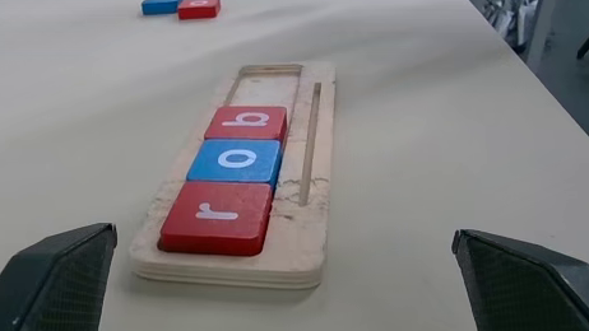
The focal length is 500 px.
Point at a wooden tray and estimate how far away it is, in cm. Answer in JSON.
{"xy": [291, 260], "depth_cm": 14.2}
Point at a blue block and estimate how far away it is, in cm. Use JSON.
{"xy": [222, 159], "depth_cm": 17.6}
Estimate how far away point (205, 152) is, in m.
0.18
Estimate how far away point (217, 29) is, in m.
0.35
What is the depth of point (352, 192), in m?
0.18
